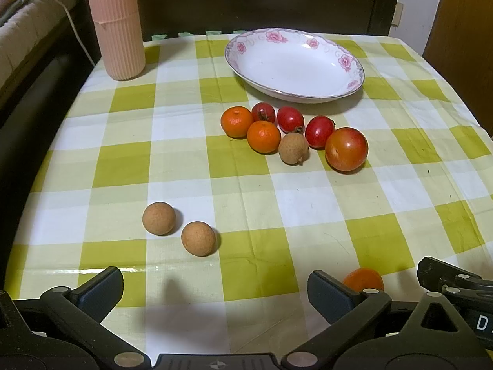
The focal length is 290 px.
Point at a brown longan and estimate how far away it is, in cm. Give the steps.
Location: (293, 148)
Opposite edges: (293, 132), (293, 165)
Apparent size = 165 - 132 = 33 px
Real size ≈ 3.1 cm
Distance from the camera = focal length × real size / apparent size = 290 × 3.1 / 33 = 27.2 cm
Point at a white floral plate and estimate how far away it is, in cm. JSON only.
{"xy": [297, 65], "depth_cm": 36.3}
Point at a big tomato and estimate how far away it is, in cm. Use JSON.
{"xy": [346, 148], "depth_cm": 24.3}
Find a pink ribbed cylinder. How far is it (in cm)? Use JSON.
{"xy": [113, 13], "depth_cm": 27.3}
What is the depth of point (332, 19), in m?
0.409
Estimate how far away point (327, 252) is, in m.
0.220
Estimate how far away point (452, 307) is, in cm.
6.7
